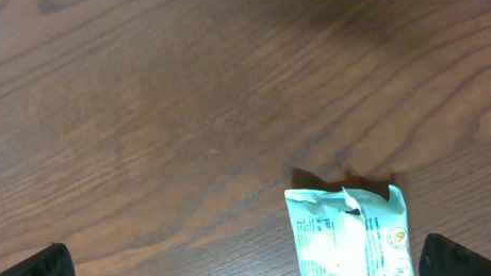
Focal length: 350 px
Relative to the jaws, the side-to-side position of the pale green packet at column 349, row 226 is 0.07 m to the right.
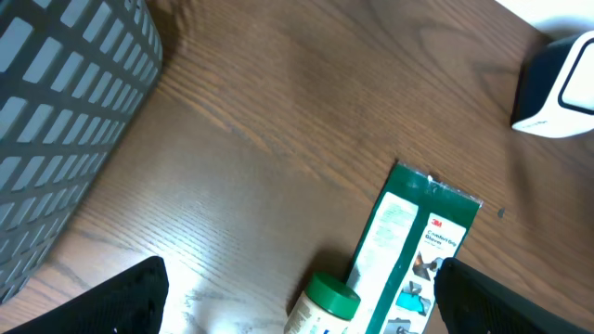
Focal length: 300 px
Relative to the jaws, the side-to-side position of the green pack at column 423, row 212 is 0.17 m to the right.
